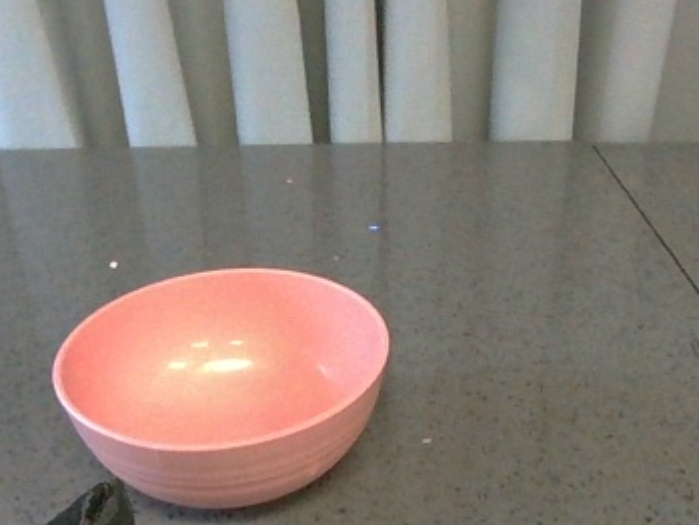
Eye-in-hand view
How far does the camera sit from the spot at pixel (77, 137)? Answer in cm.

The spot at pixel (77, 137) sits about 74.4 cm away.

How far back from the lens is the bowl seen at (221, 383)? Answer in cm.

It's roughly 39.3 cm from the lens.

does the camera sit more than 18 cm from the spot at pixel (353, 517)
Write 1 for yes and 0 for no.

1

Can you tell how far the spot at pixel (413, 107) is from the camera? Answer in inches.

Roughly 28.7 in.

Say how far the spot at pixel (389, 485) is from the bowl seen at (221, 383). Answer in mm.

Straight line: 105 mm.

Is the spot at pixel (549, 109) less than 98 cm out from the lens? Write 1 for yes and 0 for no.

1

